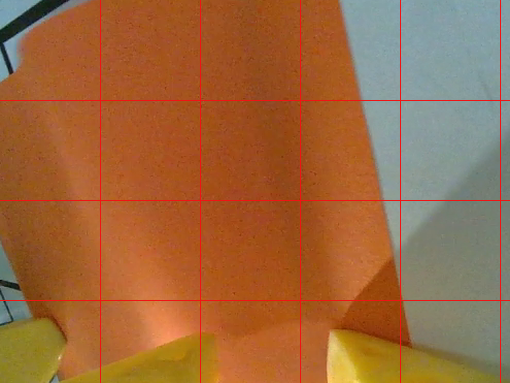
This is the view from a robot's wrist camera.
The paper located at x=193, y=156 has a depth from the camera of 99 mm.
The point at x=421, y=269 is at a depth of 73 mm.
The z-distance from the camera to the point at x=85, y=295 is 159 mm.
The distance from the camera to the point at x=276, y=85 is 79 mm.
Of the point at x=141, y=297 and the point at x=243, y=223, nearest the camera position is the point at x=243, y=223.
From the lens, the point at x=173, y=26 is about 90 mm away.
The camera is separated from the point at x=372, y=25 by 65 mm.
